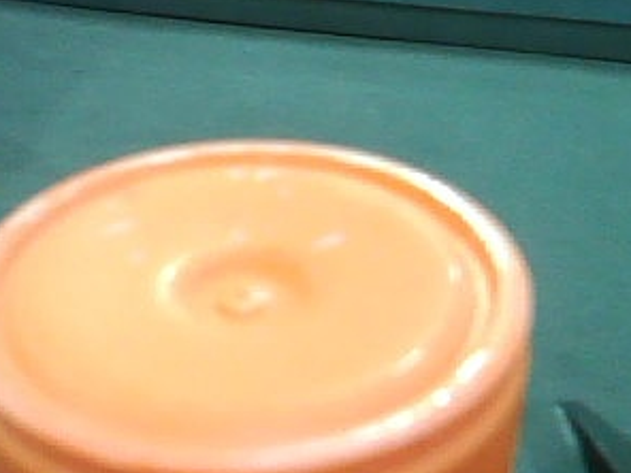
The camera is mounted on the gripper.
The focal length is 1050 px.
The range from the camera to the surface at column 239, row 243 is 9.2 cm.
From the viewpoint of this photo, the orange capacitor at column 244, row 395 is 7.7 cm away.
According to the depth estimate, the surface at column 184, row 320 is 8.3 cm from the camera.
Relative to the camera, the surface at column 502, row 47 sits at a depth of 114.8 cm.
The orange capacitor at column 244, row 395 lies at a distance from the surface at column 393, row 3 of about 110.3 cm.
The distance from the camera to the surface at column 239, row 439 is 7.3 cm.
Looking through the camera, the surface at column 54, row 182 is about 77.8 cm away.
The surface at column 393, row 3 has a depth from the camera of 114.4 cm.
